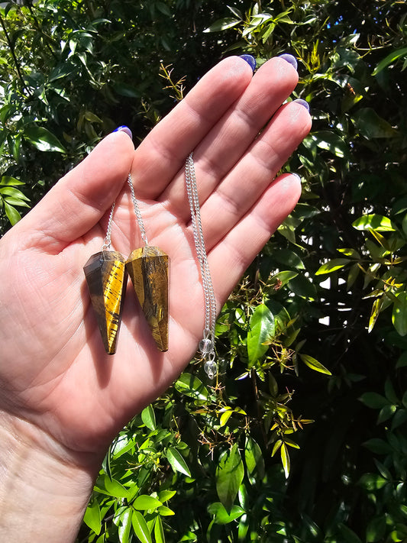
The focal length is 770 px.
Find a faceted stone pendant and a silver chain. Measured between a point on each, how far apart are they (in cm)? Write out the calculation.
Faceted stone pendant: pixel (152, 289), depth: about 32.9 cm
Silver chain: pixel (205, 270), depth: about 34.1 cm
Offset in the image plane: about 2.4 cm
Depth offset = 34.1 - 32.9 = 1.2 cm
Straight-line distance = sqrt(offset in the image plane^2 + depth offset^2) = sqrt(2.4^2 + 1.2^2) = 2.7 cm
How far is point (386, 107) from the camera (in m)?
0.402
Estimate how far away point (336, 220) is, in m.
0.419
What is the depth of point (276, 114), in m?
0.336
